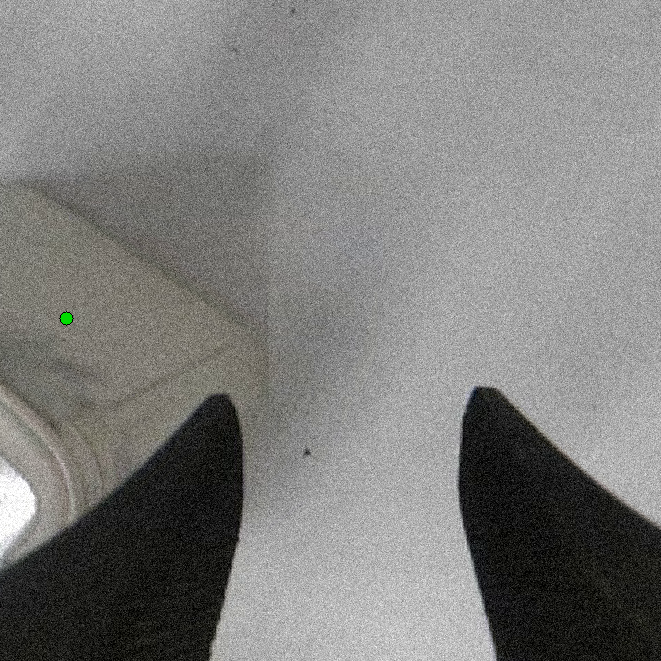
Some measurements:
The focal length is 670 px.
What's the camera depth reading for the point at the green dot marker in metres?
About 0.230 m

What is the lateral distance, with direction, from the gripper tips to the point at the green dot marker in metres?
Left: 0.094 m

